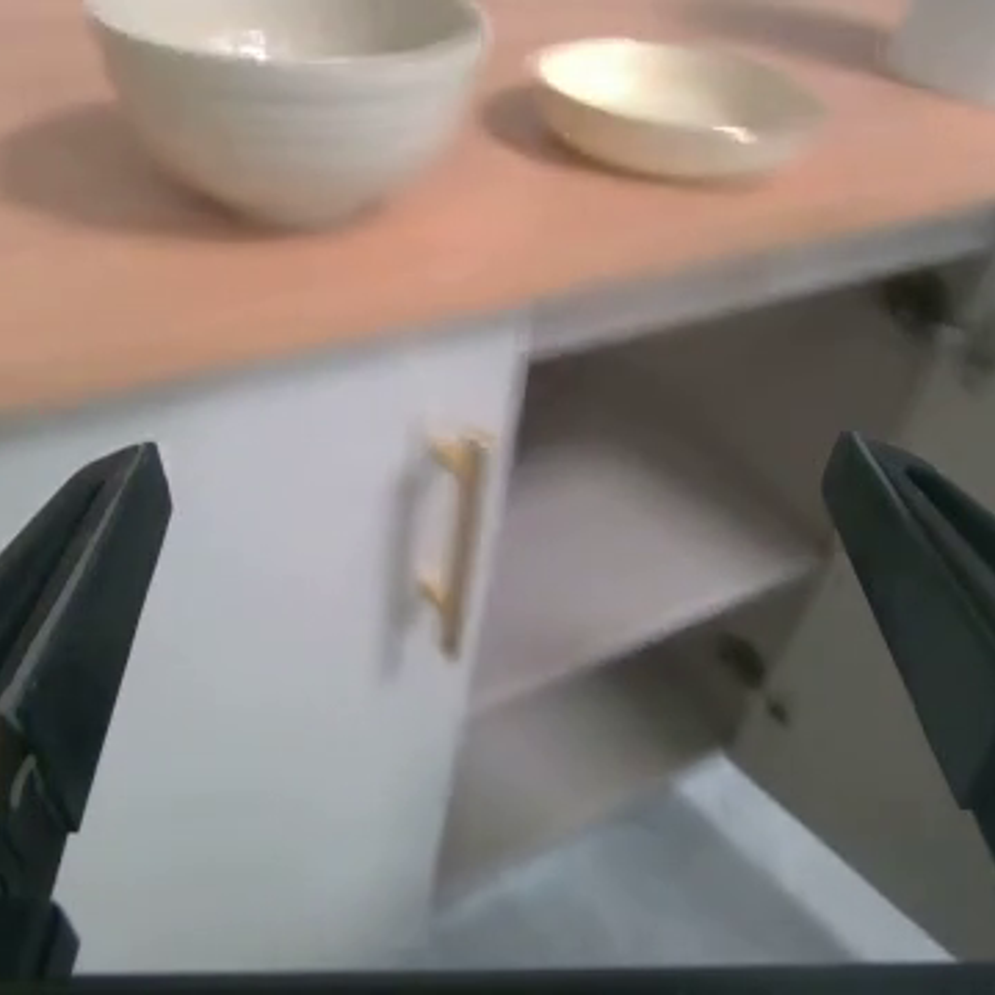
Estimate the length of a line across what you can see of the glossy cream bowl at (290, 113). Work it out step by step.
Real size ≈ 12.2 cm
Endpoints: (125, 113), (465, 113)
Apparent size = 465 - 125 = 340 px
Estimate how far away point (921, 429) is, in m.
0.67
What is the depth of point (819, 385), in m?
0.74
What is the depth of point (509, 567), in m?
0.74
